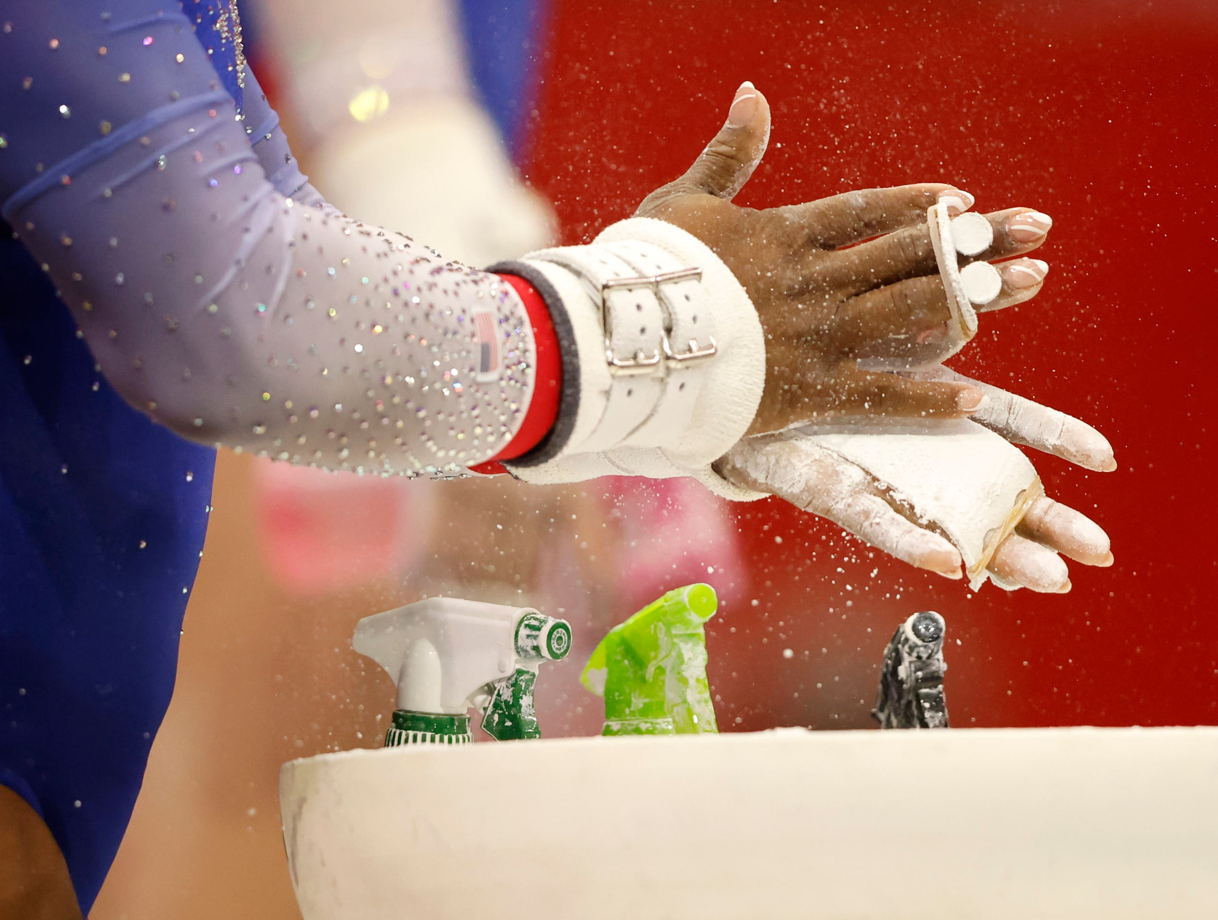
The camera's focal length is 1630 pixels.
Question: the point at (1029, 125) further from lens than the green spray nozzle
Yes or no?
Answer: Yes

Question: Is the spray bottle at pixel (460, 665) nearer to the camera than the point at (79, 520), or the other way round?
Answer: The point at (79, 520)

Question: In this picture, how far from the camera is the metal buckle at pixel (665, 345)? I need it in cm. No need to be exact. Say it as you would aloud.
Answer: Sixty centimetres

Question: Is the point at (584, 159) more in the foreground than the point at (855, 223)? Yes or no?
Answer: No

Question: Work out how far the spray bottle at pixel (460, 665) is from the metal buckle at pixel (665, 345). I need it in cm. No need to be exact. Say it as you would aloud.
Answer: Twenty-six centimetres

